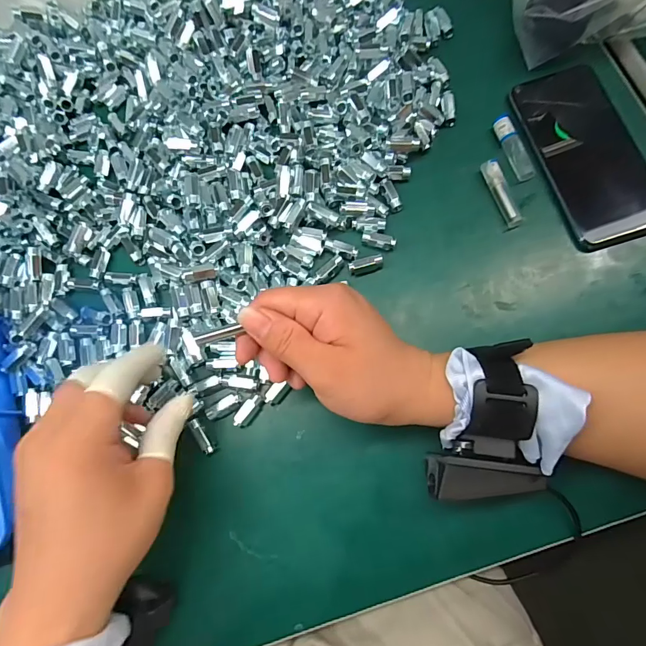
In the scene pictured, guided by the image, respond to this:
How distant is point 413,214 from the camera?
337mm

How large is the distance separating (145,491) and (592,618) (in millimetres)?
637

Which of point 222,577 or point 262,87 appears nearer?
point 222,577

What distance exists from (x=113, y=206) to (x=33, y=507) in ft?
0.799

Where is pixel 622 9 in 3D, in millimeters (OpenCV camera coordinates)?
(242, -253, 325)

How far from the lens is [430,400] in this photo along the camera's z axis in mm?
235

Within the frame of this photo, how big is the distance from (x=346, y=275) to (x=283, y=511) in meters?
0.184

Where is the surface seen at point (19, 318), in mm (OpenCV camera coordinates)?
(-246, -4, 327)

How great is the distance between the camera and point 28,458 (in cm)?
21.2

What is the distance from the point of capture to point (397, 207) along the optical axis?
331 millimetres

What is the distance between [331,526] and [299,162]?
282mm

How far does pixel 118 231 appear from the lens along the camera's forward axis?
348 millimetres

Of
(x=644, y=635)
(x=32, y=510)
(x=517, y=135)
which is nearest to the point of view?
(x=32, y=510)

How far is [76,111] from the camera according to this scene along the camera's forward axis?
0.377m

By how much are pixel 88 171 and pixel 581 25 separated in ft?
1.425

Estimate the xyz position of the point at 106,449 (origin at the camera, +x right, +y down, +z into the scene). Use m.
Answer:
(-0.119, 0.069, 0.222)

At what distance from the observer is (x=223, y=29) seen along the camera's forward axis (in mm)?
355

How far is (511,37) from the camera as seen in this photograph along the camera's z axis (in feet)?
1.164

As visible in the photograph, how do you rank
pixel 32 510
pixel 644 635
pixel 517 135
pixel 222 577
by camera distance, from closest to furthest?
pixel 32 510 → pixel 222 577 → pixel 517 135 → pixel 644 635

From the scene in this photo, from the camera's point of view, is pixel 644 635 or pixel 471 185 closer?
pixel 471 185

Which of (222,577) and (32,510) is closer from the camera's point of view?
(32,510)

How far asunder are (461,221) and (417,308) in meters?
0.083

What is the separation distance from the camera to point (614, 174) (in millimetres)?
312
